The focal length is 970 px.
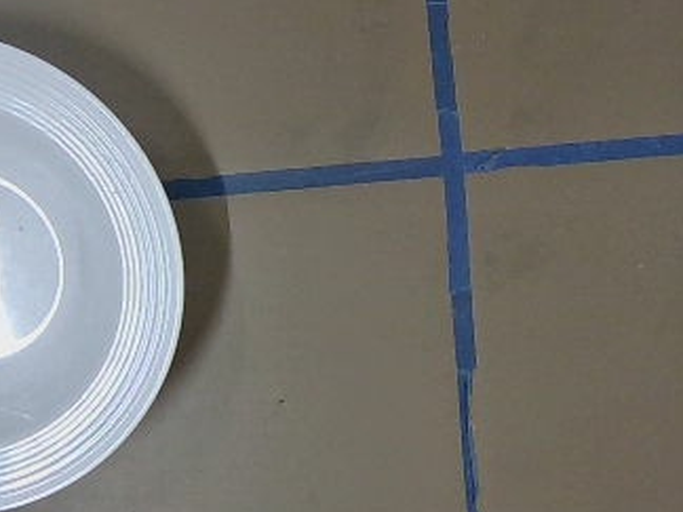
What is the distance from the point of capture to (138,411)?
475 millimetres

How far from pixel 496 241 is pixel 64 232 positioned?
20.7 centimetres

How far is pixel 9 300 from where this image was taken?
48.8 cm

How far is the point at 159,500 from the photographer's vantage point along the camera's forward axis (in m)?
0.506

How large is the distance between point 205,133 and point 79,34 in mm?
74

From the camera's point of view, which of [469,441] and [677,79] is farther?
[469,441]

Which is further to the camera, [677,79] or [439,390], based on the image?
[439,390]

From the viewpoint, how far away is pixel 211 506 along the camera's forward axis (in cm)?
50.5

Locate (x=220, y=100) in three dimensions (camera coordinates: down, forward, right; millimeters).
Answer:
(-75, 470, -58)

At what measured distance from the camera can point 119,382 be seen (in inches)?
18.76

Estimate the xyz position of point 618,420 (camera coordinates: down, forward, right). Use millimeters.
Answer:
(83, 485, 140)

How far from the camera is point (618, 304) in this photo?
475mm

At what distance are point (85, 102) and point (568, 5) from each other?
22.7cm

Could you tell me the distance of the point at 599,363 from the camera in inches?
18.93

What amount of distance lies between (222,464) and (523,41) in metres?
0.257

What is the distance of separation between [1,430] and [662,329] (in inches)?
12.81

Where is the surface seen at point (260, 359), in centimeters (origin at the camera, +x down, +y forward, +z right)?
(5.1, 49.1, -4.0)

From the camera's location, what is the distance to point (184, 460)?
0.502 m

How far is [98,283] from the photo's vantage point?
1.564 feet
